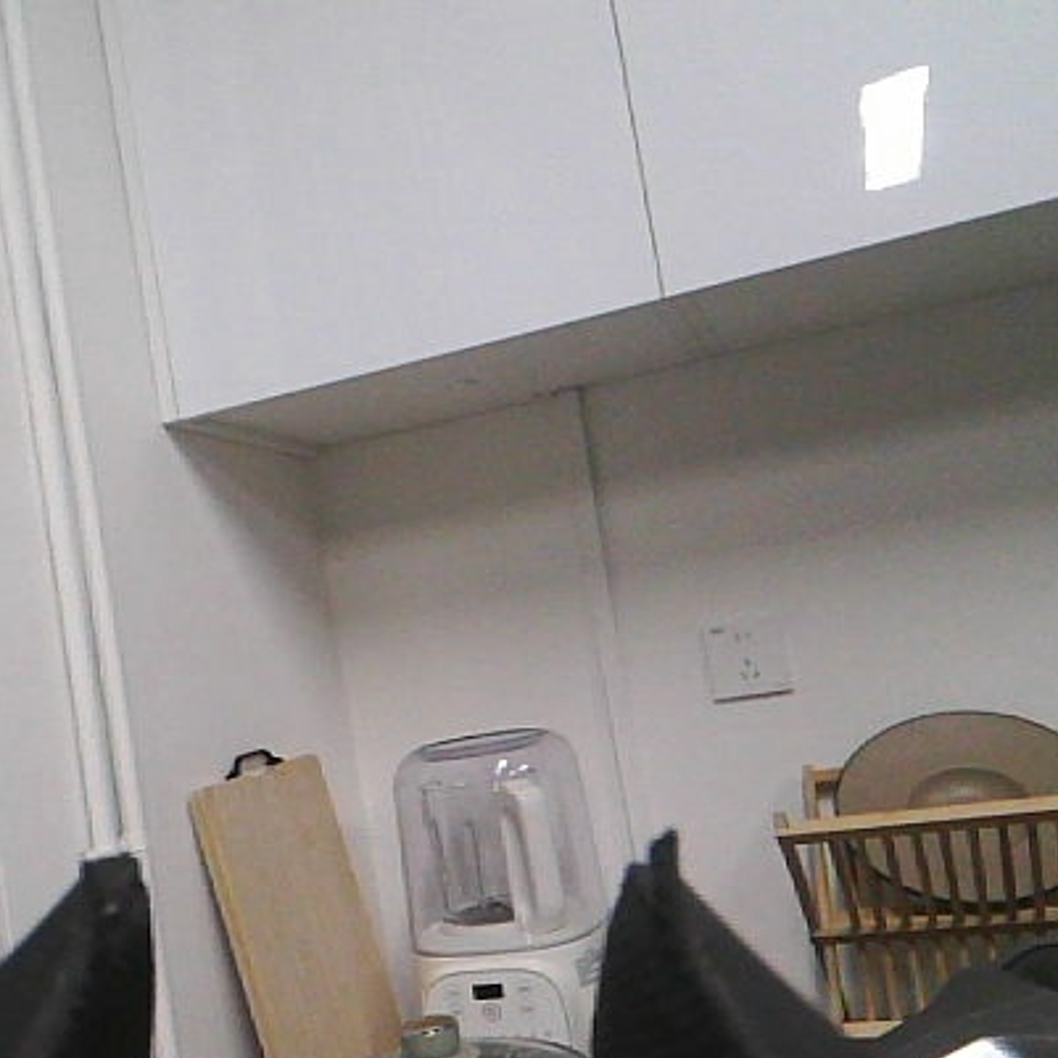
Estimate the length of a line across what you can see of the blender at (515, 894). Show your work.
True span: about 19.6 cm
Endpoints: (408, 910), (599, 883)
Apparent span = sqrt((599 - 408)^2 + (910 - 883)^2) = 193 px
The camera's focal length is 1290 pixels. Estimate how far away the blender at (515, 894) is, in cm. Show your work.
Depth = focal length * true span / apparent span = 1290 * 19.6 / 193 = 131.0 cm
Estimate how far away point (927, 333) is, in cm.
132.4
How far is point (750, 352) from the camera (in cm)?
138.2
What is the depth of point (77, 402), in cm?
109.2
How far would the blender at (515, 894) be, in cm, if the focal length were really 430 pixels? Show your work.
Depth = focal length * true span / apparent span = 430 * 19.6 / 193 = 43.7 cm
